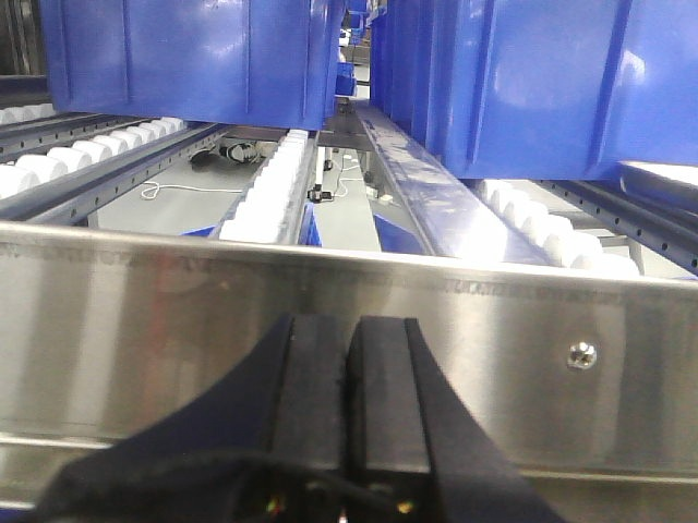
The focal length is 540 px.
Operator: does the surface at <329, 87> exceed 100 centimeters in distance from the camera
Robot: No.
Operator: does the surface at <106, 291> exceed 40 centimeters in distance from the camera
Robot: No.
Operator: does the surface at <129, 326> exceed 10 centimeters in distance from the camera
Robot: Yes.
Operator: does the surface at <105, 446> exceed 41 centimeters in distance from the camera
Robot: No.
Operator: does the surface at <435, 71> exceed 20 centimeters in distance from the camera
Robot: Yes.
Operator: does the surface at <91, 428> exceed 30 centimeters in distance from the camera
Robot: No.
